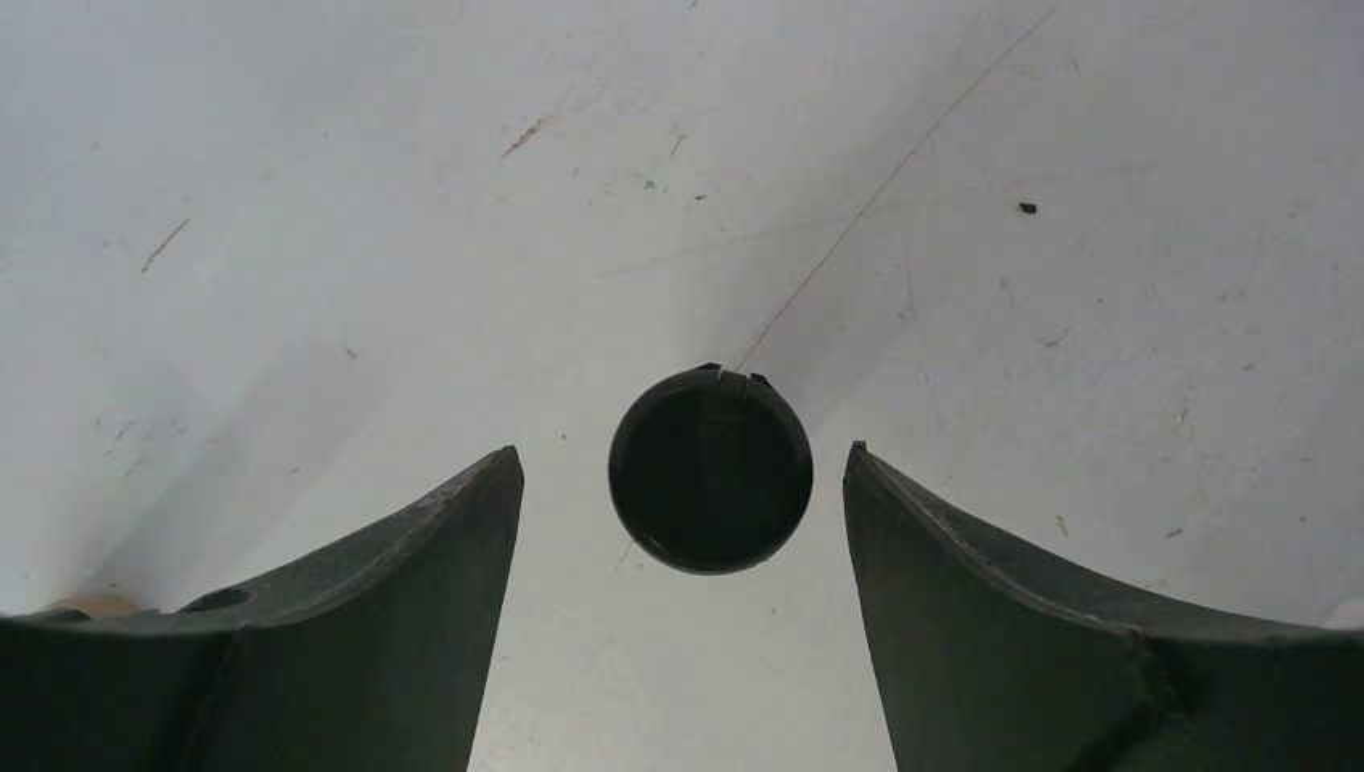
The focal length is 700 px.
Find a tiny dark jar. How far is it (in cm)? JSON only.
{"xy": [713, 467], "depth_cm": 13.5}
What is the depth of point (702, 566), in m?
0.135
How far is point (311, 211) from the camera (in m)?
0.254
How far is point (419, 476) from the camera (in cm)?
24.5
